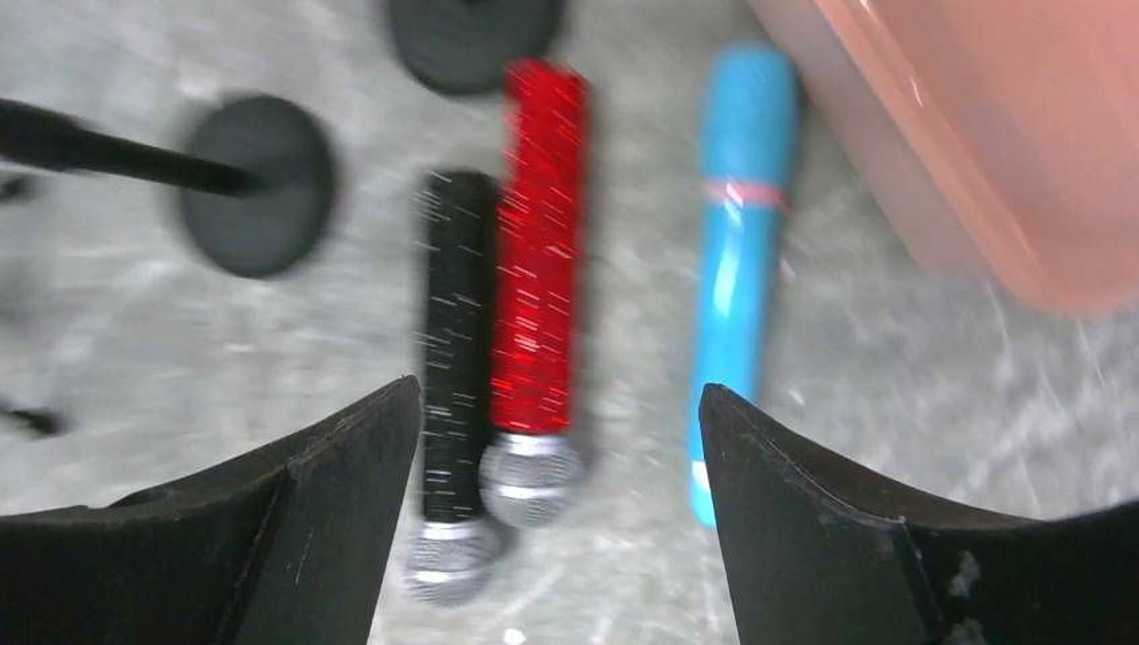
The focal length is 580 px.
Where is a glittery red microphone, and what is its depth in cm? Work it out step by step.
Location: (532, 469)
Edges: (531, 526), (536, 61)
Apparent size = √((536 − 531)² + (526 − 61)²) = 465 px
Real size ≈ 23.3 cm
Depth = focal length × real size / apparent size = 580 × 23.3 / 465 = 29.1 cm
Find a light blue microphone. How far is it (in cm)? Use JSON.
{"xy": [752, 93], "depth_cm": 26.8}
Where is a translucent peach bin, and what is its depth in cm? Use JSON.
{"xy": [974, 94], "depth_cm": 17.6}
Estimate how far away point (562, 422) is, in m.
0.301
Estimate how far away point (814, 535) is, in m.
0.077
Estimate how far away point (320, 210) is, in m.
0.339
